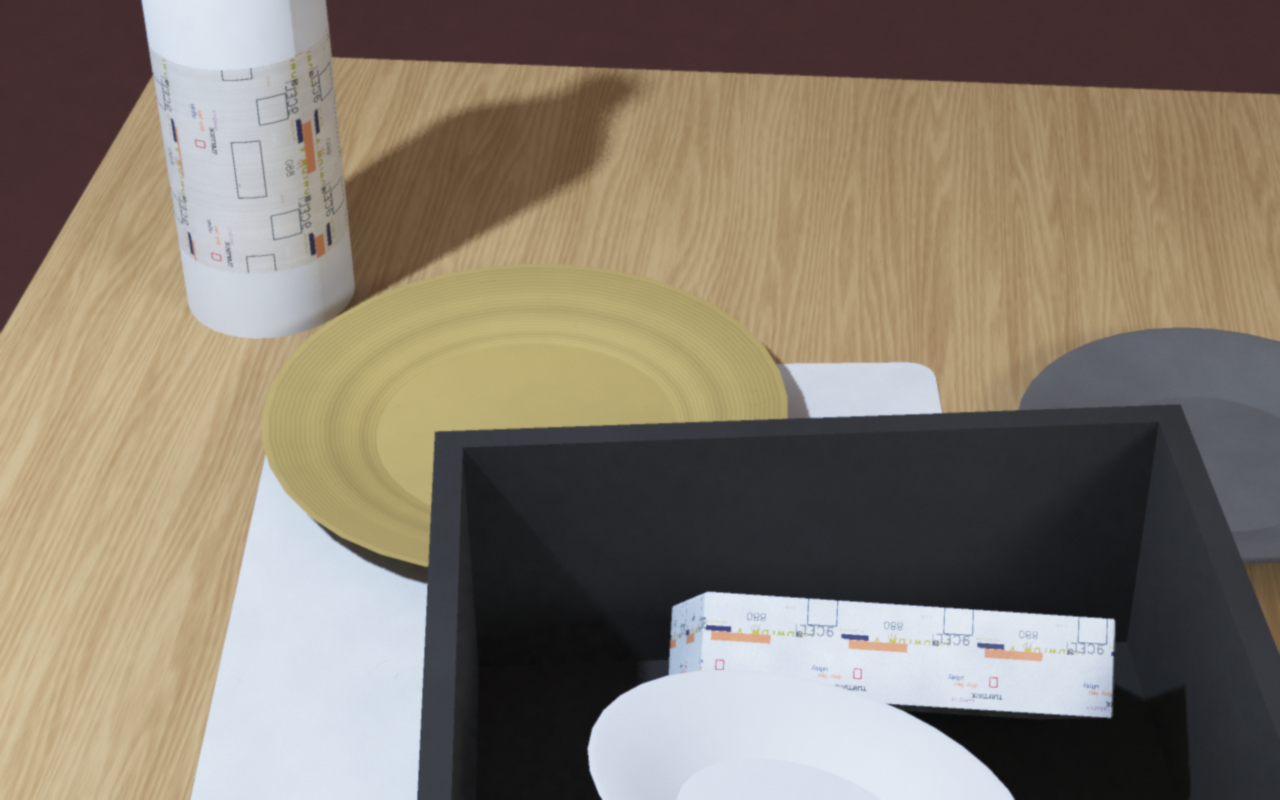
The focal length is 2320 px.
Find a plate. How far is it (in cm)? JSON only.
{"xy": [493, 374], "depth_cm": 115.8}
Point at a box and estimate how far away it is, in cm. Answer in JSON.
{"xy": [907, 653], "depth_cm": 85.9}
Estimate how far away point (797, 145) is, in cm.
135.1
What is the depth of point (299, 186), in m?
1.15
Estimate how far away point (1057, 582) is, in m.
0.97
